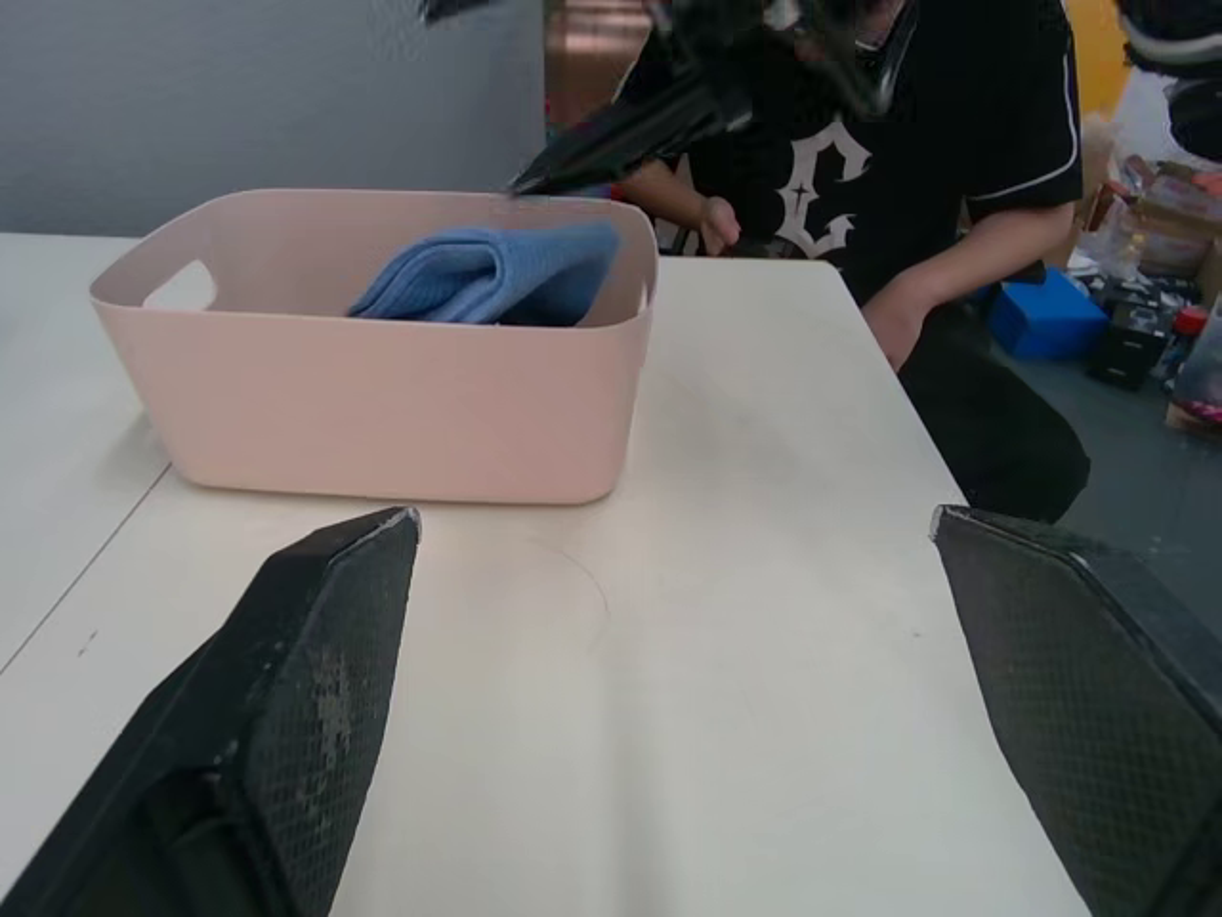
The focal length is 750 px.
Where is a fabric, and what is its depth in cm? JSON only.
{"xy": [464, 276], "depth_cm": 31.2}
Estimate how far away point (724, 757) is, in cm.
24.5
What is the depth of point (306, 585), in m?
0.070
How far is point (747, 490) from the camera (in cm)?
36.3
